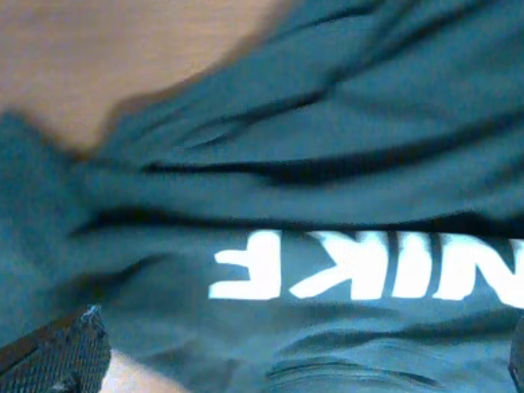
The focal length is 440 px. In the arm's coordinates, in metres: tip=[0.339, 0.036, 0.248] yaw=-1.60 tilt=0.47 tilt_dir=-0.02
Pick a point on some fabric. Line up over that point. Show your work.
Fabric: at (454, 164)
Where the gripper would land: (313, 228)
Gap right in the image ≈ 0.115 m
Gap up in the image ≈ 0.051 m
Image right, in the arm's axes = (cos(yaw), sin(yaw)) = (cos(-1.60), sin(-1.60)) = (-0.029, -1.000)
Image up, in the arm's axes = (-sin(yaw), cos(yaw)) = (1.000, -0.029)
Move = gap right * image right + gap up * image up = 0.115 * (-0.029, -1.000) + 0.051 * (1.000, -0.029) = (0.048, -0.116) m
Target = tip + move = (0.339, 0.036) + (0.048, -0.116) = (0.387, -0.080) m
Distance to move = sqrt(0.048^2 + (-0.116)^2) = 0.126 m
Lined up already (within 0.02 m)? 0.126 >= 0.02, so no
